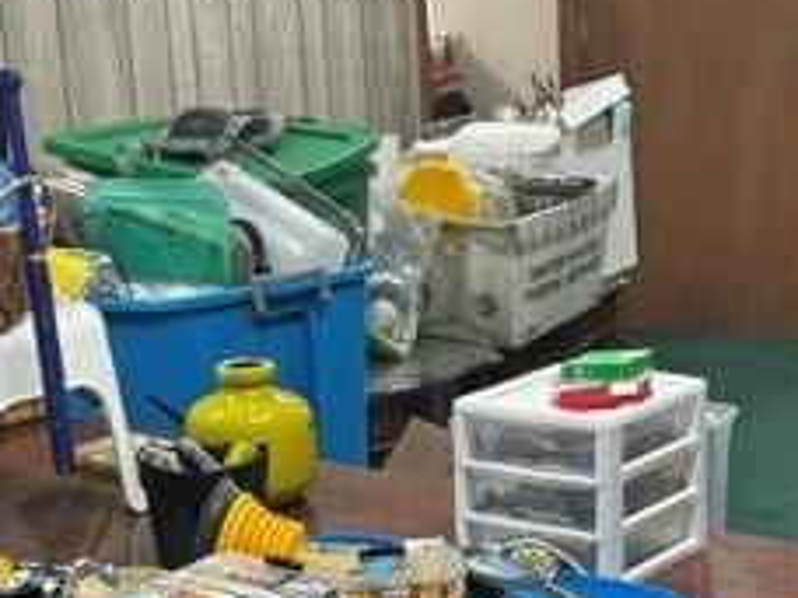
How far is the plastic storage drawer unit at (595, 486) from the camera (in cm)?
164.8
